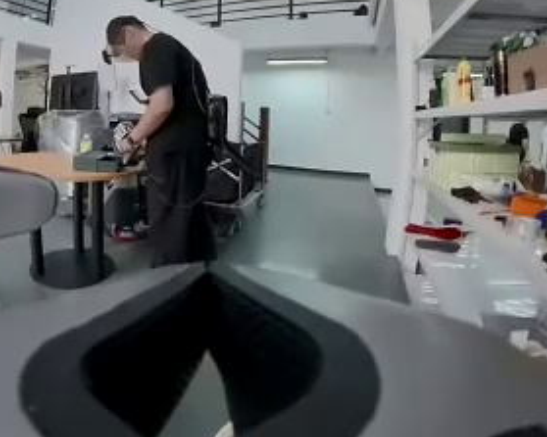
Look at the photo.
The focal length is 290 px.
Tell me how much more distant the point at (242, 130) is than the point at (430, 44). (Unit: metres)
Depth difference is 1.91 m.
Next: the point at (271, 261) or the point at (157, 98), which is closer to the camera?
The point at (157, 98), by the look of it.
How far is the point at (157, 98) located from the point at (242, 130)? (Unit: metres)
2.27 m
The point at (397, 30) is how far from the camera? (Unit: metres)
That's 1.99 m.
What is the depth value of the point at (67, 216)? (Unit: metres)
The depth is 2.44 m.
What's the 3D distance the point at (479, 51) to the point at (67, 216)? (Unit: metres)
It's about 3.52 m.
Depth estimate for the point at (479, 51), please. (Unit: metres)
Somewhere near 1.57 m.
